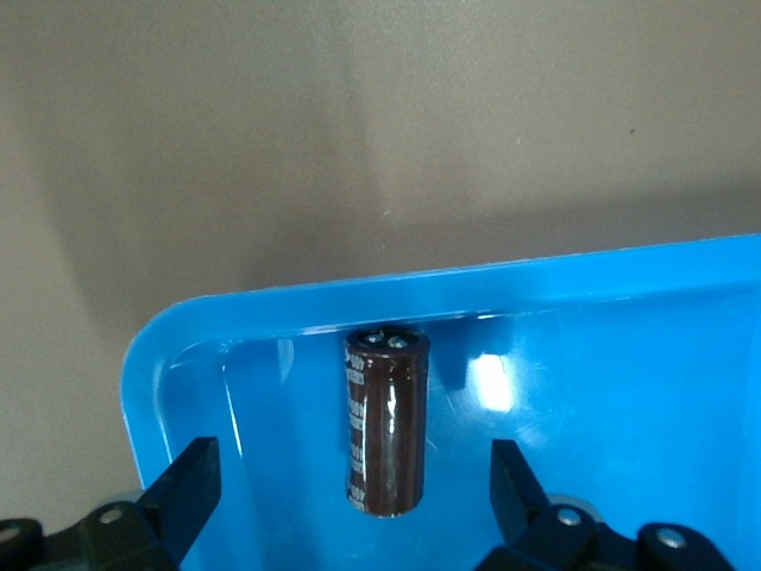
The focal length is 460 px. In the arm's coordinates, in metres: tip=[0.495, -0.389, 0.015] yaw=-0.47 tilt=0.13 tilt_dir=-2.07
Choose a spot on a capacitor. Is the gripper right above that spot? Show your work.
Capacitor: at (385, 422)
Spot straight below the gripper: (355, 464)
Offset right in the picture ≈ 0.012 m
Offset up in the picture ≈ 0.019 m
Picture right, in the arm's axes = (cos(yaw), sin(yaw)) = (cos(-0.47), sin(-0.47)) = (0.892, -0.453)
Picture up, in the arm's axes = (-sin(yaw), cos(yaw)) = (0.453, 0.892)
Move = offset right * picture right + offset up * picture up = 0.012 * (0.892, -0.453) + 0.019 * (0.453, 0.892) = (0.019, 0.012) m
Goal = tip + move = (0.495, -0.389) + (0.019, 0.012) = (0.514, -0.377) m
Distance to move = sqrt(0.019^2 + 0.012^2) = 0.022 m
Lined up (within 0.02 m)? 0.022 >= 0.02, so no
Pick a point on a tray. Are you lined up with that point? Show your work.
Tray: at (666, 357)
Spot straight below the gripper: (355, 464)
Offset right in the picture ≈ 0.120 m
Offset up in the picture ≈ 0.029 m
Picture right, in the arm's axes = (cos(yaw), sin(yaw)) = (cos(-0.47), sin(-0.47)) = (0.892, -0.453)
Picture up, in the arm's axes = (-sin(yaw), cos(yaw)) = (0.453, 0.892)
Move = offset right * picture right + offset up * picture up = 0.120 * (0.892, -0.453) + 0.029 * (0.453, 0.892) = (0.120, -0.028) m
Goal = tip + move = (0.495, -0.389) + (0.120, -0.028) = (0.615, -0.417) m
Distance to move = sqrt(0.120^2 + (-0.028)^2) = 0.123 m
Lined up (within 0.02 m)? 0.123 >= 0.02, so no
